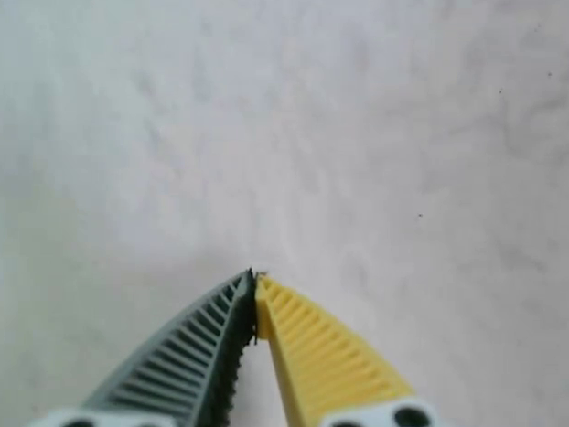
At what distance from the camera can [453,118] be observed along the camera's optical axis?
15.4cm

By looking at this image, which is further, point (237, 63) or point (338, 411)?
point (237, 63)

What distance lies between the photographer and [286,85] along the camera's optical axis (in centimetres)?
16.6

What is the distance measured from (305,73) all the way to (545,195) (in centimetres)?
9.9

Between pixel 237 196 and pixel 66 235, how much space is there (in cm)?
6.8

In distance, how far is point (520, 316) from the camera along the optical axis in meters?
0.135

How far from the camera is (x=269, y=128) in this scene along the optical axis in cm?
16.2

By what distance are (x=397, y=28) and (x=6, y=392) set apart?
20.2 cm

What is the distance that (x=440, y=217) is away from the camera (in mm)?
146

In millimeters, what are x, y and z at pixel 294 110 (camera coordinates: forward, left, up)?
(163, -4, 41)

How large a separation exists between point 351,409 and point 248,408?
0.070 m

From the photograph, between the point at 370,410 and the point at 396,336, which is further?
the point at 396,336

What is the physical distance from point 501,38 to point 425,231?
0.082 meters

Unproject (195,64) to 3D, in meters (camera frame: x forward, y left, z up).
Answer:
(0.173, 0.037, 0.062)

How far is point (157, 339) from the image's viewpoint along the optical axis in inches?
3.81

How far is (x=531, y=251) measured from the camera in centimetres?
14.0

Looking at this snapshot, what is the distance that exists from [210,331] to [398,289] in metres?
0.069

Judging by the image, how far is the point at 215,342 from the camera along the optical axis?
0.099 metres

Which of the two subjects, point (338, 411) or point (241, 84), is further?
point (241, 84)

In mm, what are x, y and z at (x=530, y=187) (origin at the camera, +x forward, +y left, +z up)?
(145, -86, 9)

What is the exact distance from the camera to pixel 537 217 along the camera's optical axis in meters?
0.142
